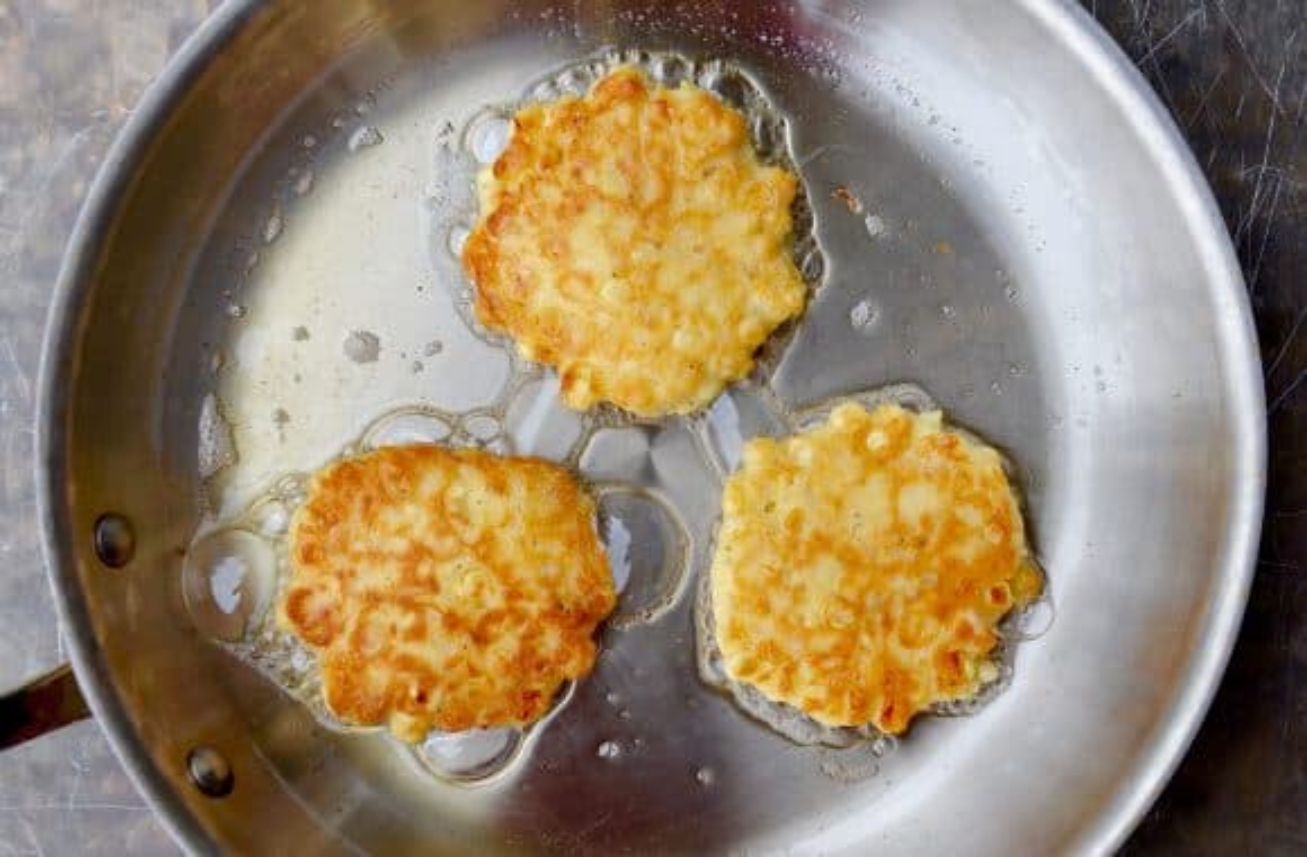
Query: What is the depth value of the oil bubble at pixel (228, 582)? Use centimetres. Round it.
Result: 45 centimetres
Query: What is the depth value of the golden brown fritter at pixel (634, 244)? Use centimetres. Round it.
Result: 44 centimetres
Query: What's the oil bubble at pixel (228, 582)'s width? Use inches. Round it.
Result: 1 inch
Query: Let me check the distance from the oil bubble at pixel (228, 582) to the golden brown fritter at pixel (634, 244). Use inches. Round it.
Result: 5 inches
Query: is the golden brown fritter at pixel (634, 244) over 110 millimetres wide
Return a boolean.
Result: false
